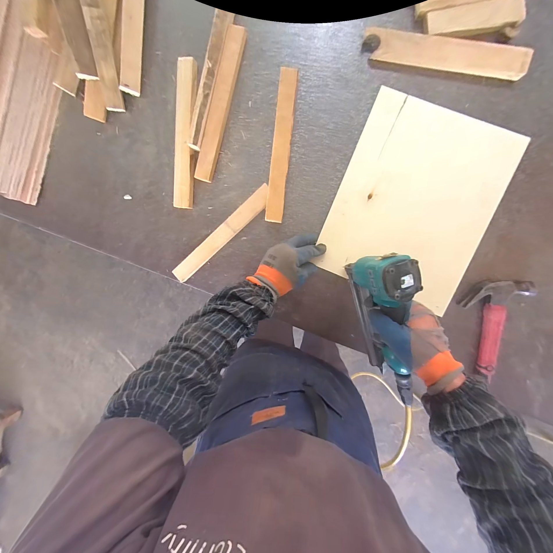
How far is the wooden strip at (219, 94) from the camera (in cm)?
46.5
